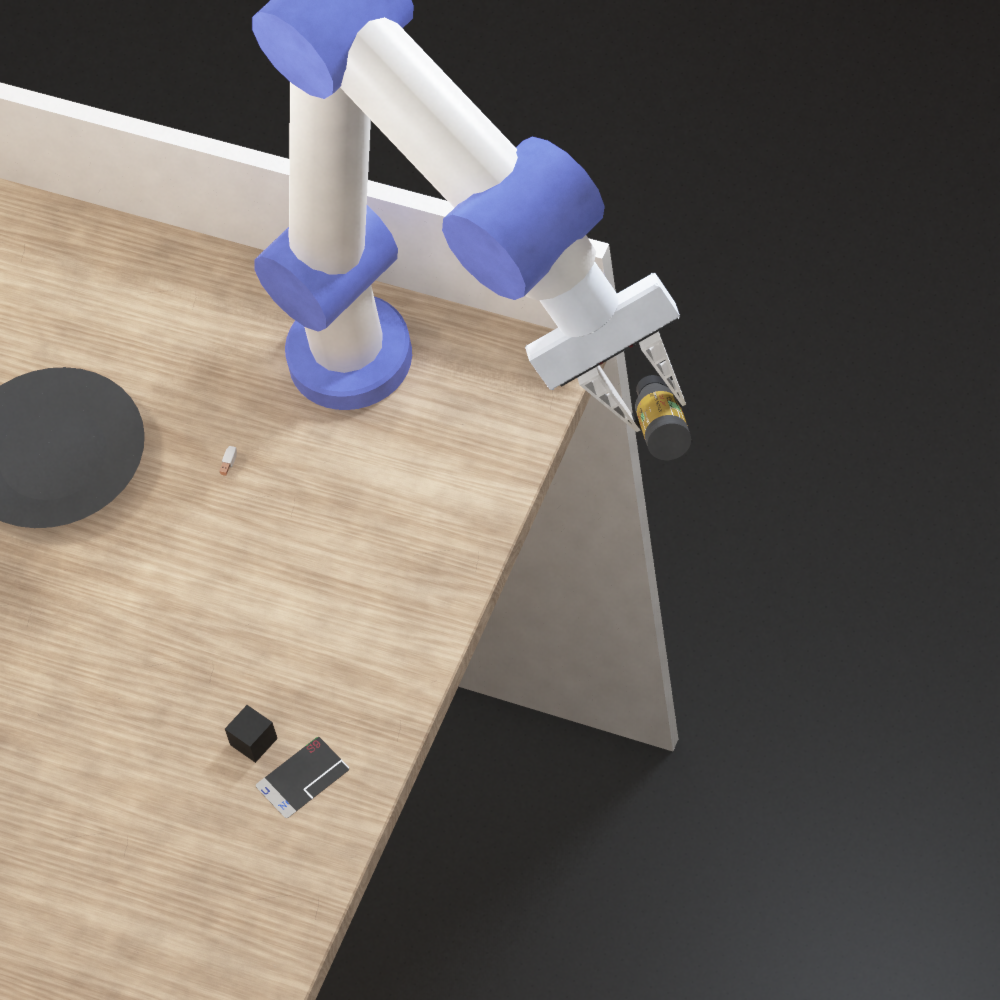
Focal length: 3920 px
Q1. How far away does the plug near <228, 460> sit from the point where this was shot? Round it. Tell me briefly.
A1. The depth is 4.3 m.

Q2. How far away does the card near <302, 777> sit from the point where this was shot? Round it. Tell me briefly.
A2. The depth is 4.1 m.

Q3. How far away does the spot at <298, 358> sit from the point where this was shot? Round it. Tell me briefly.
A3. The depth is 4.3 m.

